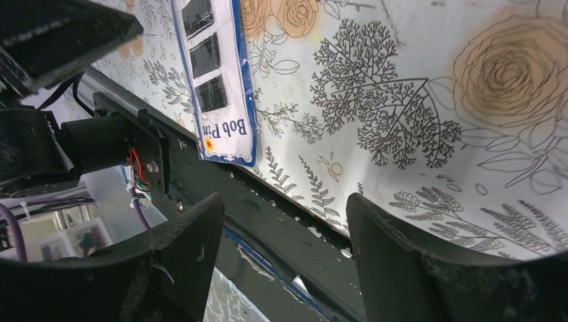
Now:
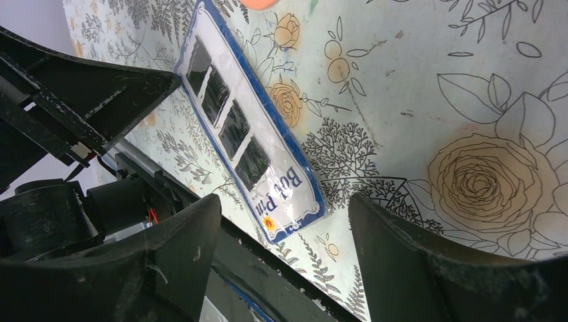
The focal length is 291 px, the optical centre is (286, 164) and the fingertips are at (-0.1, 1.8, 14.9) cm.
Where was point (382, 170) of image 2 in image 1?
[401, 72]
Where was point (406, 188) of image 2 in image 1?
[427, 88]
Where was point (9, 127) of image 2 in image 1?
out of view
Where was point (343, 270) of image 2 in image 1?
[346, 189]
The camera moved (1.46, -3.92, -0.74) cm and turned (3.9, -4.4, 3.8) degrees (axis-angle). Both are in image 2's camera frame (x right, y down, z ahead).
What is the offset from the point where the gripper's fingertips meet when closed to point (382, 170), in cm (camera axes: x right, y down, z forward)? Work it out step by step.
Match in image 1: (401, 72)
Lens distortion: small
Corrected for the turn = (401, 72) rotated by (-3.9, 4.4, -3.8) degrees = (419, 83)
Parallax in y = 83 - 170 = -87 px
Pixels from centre = 83 - 164 = -81 px
Depth = (focal length · move down - pixels from centre · move ahead) / parallax = (291 · (-3.92) - (-81) · (-0.74)) / (-87) = (-1140.72 - 59.94) / (-87) = -1200.66 / (-87) = 13.8 cm
Right of the camera = (x - centre x) · depth / focal length = (382 - 286) · 13.8 / 291 = 4.6 cm
Down from the camera = (y - centre y) · depth / focal length = (170 - 164) · 13.8 / 291 = 0.3 cm
From the fingertips = (right, down, depth) - fingertips = (4.6, 0.3, 13.8) - (-0.1, 1.8, 14.9) = (4.7, -1.5, -1.1) cm
Between the fingers? maybe
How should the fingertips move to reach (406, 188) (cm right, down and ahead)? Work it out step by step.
Match in image 1: (427, 88)
Lens distortion: small
Corrected for the turn = (427, 88) rotated by (-3.9, 4.4, -3.8) degrees = (448, 96)
Parallax in y = 96 - 188 = -92 px
Pixels from centre = 96 - 164 = -68 px
Depth = (focal length · move down - pixels from centre · move ahead) / parallax = (291 · (-3.92) - (-68) · (-0.74)) / (-92) = (-1140.72 - 50.32) / (-92) = -1191.04 / (-92) = 12.9 cm
Right of the camera = (x - centre x) · depth / focal length = (406 - 286) · 12.9 / 291 = 5.3 cm
Down from the camera = (y - centre y) · depth / focal length = (188 - 164) · 12.9 / 291 = 1.1 cm
From the fingertips = (right, down, depth) - fingertips = (5.3, 1.1, 12.9) - (-0.1, 1.8, 14.9) = (5.4, -0.7, -2.0) cm
Between the fingers? no
